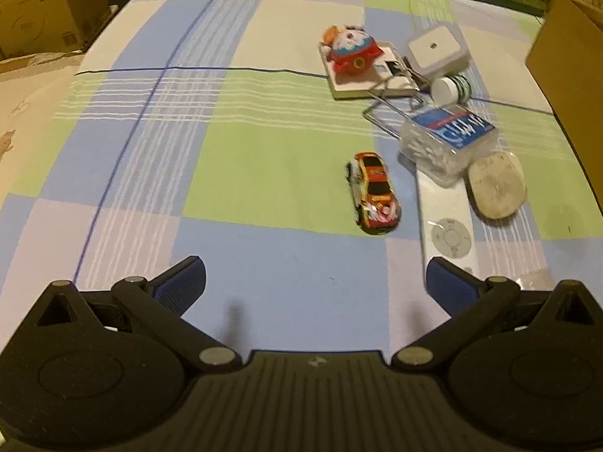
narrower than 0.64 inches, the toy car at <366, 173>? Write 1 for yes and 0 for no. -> 0
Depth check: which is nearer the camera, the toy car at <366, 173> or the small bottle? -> The toy car.
